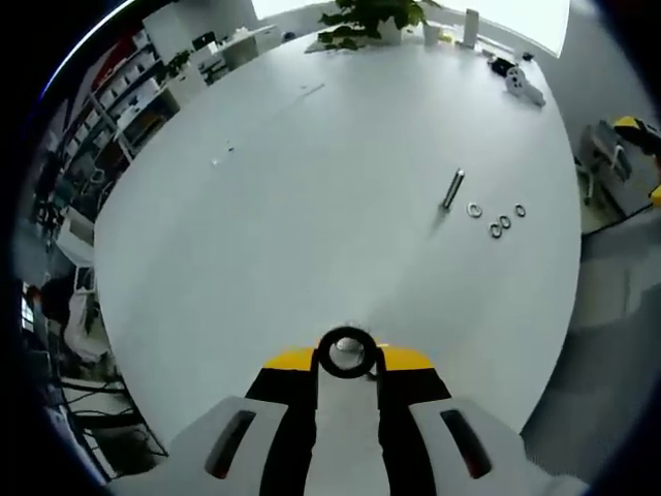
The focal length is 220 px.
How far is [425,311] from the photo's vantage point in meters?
0.196

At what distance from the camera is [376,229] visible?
0.765ft

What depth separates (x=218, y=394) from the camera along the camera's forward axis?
18.4 cm

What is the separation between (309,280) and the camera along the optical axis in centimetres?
22.2

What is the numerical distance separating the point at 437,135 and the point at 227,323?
0.383 meters

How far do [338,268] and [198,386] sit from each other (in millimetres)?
233

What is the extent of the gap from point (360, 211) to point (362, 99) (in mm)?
255

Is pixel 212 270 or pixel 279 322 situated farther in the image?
pixel 212 270

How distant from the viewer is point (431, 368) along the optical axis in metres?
0.078

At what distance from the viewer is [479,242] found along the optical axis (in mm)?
212

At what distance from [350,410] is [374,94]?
488mm

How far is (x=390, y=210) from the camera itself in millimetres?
240

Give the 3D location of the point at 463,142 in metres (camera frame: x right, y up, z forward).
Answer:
(0.182, 0.170, 0.271)

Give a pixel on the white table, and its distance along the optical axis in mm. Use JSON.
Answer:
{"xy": [310, 176], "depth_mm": 273}

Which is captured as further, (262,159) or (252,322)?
(262,159)

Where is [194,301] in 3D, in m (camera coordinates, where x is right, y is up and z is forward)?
(-0.194, -0.063, 0.230)

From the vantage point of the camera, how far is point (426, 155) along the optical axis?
0.266 metres

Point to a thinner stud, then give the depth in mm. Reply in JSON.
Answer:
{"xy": [452, 188], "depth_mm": 196}

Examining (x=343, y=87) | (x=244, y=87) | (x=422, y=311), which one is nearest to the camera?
(x=422, y=311)

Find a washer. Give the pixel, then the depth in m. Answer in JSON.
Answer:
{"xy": [347, 352], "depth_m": 0.191}
